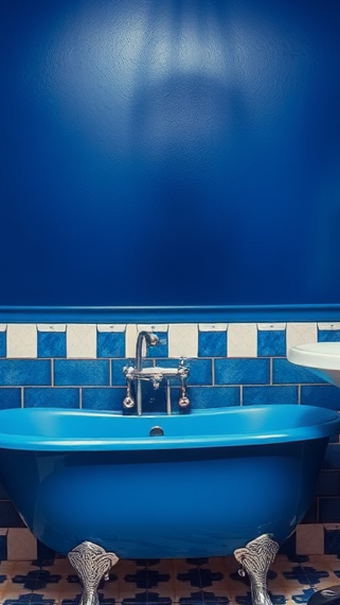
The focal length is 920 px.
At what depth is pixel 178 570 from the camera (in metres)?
3.67

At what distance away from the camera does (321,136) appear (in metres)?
3.89

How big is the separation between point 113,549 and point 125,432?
0.60 metres

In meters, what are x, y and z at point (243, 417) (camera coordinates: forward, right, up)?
(3.64, 0.29, -0.46)

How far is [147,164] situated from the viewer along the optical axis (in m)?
3.85

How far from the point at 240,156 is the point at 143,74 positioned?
52 centimetres

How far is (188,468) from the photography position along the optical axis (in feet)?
10.0

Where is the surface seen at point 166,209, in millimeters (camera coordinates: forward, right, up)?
(3854, -13, 381)

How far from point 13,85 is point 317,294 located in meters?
1.52

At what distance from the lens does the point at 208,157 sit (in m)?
3.86

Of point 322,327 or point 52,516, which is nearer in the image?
point 52,516

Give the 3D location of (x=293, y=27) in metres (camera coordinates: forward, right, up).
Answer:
(3.89, 0.51, 1.12)

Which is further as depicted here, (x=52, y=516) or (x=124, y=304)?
(x=124, y=304)

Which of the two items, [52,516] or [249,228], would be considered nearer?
[52,516]

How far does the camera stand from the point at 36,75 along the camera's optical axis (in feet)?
12.7

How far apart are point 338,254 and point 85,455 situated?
1.48m

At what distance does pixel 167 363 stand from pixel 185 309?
0.24m

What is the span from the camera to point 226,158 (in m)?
3.86

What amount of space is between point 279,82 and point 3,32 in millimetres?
1141

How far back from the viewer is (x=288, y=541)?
3843 millimetres

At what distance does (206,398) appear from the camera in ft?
12.5
